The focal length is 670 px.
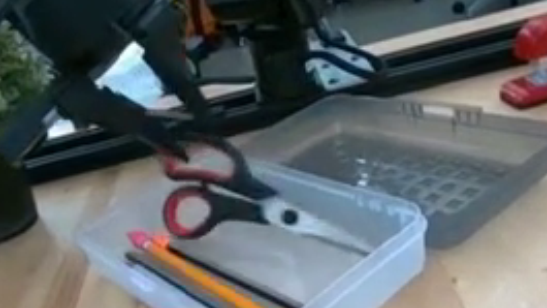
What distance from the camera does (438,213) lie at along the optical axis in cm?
41.4

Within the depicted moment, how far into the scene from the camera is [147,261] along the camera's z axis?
17.67 inches

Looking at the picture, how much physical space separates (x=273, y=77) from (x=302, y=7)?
0.07m

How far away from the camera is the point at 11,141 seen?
374 millimetres

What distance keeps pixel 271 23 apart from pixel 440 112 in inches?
7.21

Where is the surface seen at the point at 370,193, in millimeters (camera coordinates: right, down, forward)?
(57, 24, 405)

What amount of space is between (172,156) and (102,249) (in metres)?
0.10

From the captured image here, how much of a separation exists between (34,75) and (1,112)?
0.05m

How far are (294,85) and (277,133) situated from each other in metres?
0.09

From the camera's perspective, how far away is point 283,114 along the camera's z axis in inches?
25.72

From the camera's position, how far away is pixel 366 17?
12.742 feet

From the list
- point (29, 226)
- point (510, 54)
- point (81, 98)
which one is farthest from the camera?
point (510, 54)

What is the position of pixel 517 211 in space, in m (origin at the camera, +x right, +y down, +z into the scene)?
(0.150, 0.037, 0.424)

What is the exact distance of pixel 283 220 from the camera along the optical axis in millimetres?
444

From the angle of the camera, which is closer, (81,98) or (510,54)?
(81,98)

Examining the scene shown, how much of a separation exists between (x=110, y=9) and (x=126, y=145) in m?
0.30

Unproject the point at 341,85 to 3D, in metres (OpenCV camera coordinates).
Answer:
(0.062, -0.062, 0.642)

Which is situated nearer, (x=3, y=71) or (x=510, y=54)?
(x=3, y=71)

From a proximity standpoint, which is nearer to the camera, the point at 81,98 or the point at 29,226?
the point at 81,98

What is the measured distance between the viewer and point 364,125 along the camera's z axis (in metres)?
0.57

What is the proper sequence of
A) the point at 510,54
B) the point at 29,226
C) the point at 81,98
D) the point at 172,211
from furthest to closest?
1. the point at 510,54
2. the point at 29,226
3. the point at 172,211
4. the point at 81,98

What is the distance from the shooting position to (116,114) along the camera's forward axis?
399 millimetres

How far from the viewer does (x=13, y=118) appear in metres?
0.38
